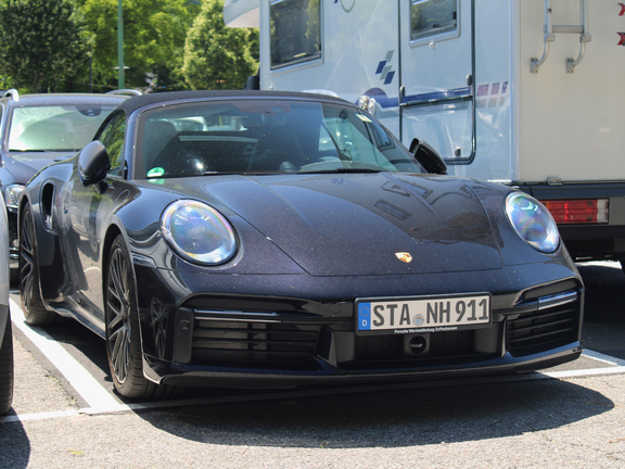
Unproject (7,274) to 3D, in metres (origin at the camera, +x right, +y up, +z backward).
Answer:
(-1.04, -0.14, -3.11)

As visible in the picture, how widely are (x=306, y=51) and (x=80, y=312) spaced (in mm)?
4518

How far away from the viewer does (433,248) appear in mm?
3484

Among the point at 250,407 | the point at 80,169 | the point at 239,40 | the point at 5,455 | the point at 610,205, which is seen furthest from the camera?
the point at 239,40

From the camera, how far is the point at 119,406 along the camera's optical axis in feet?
12.1

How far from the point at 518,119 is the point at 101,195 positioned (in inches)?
104

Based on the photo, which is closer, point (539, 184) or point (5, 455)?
point (5, 455)

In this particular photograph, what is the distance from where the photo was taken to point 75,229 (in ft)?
15.2

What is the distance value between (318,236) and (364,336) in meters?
0.45

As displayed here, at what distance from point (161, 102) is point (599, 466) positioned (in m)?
2.75

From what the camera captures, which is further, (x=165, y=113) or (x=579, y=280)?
(x=165, y=113)

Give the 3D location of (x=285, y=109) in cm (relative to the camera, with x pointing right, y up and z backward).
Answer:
(-14, 64, -469)

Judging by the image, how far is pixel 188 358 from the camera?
3.24 meters

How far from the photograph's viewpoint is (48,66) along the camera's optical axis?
130 feet

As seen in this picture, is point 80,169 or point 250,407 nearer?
point 250,407

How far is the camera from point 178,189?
3760 millimetres

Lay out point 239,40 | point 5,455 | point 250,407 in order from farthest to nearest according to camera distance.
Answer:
point 239,40 → point 250,407 → point 5,455

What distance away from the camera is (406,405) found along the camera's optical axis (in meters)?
3.71

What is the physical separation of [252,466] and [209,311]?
22.3 inches

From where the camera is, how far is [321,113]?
186 inches

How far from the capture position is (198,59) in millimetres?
49969

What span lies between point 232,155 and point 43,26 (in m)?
37.5

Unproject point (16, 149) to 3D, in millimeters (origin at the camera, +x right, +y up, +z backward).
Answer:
(-2616, 754, -8062)
